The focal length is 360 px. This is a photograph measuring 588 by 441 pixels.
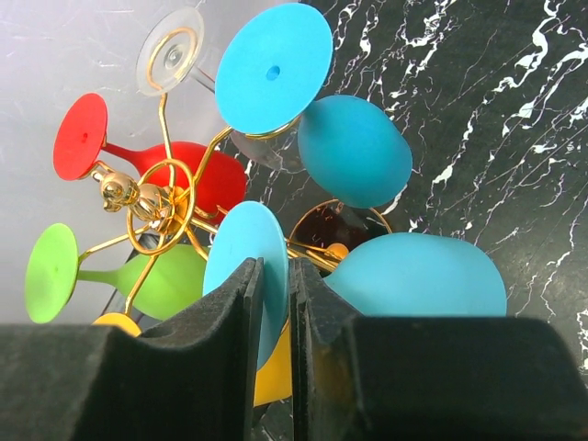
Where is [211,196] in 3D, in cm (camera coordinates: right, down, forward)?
(-8.5, -2.8, 37.0)

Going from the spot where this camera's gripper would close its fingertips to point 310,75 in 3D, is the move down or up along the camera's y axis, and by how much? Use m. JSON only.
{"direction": "up", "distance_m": 0.091}

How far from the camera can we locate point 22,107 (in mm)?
467

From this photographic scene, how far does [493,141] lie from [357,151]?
24.7cm

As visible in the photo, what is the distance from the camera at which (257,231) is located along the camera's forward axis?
157 millimetres

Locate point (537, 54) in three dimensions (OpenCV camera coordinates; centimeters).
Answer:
(27.7, -19.3, 40.7)

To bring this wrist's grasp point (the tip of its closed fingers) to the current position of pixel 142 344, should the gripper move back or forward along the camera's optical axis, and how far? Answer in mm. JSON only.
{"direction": "back", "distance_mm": 114}

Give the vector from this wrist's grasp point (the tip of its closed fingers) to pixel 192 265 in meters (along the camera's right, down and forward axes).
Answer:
(-0.090, 0.024, 0.198)

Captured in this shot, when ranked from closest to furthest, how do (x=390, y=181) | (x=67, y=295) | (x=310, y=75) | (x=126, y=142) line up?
1. (x=310, y=75)
2. (x=67, y=295)
3. (x=390, y=181)
4. (x=126, y=142)

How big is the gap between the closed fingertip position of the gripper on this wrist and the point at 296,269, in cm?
2.5

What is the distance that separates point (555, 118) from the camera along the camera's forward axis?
0.385 m

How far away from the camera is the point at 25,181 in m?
0.513

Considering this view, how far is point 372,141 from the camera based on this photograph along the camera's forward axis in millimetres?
257

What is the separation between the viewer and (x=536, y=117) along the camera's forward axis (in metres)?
0.395

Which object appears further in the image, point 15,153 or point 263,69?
point 15,153

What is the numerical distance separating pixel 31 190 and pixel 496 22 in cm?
67.0

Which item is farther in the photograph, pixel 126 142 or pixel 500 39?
pixel 126 142

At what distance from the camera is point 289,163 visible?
0.368m

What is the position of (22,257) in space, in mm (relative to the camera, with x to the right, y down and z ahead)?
(-432, 54, 568)

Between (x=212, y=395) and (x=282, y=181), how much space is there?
1.671 ft

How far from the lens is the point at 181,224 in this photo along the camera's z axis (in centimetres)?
23.7

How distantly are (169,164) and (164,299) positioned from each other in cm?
13.8

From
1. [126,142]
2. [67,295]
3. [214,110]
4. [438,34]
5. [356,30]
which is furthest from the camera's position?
[214,110]

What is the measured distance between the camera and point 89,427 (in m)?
0.028

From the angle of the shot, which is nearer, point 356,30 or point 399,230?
point 399,230

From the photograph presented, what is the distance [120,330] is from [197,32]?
25.4cm
